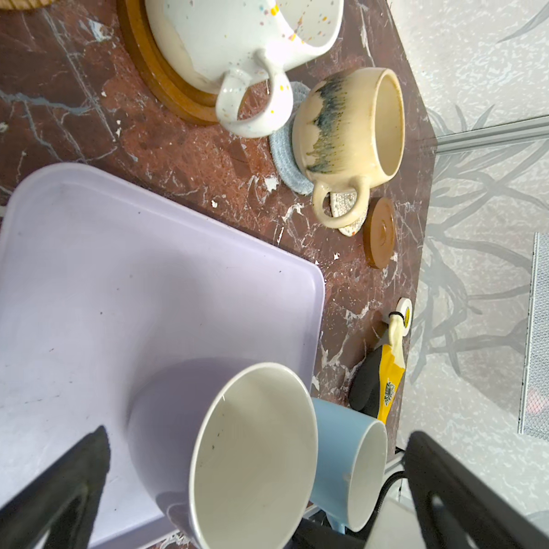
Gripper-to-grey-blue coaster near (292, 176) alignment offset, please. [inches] right by 1.7; up by 1.1
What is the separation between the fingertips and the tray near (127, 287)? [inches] 5.7
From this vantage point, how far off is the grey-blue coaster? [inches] 12.7
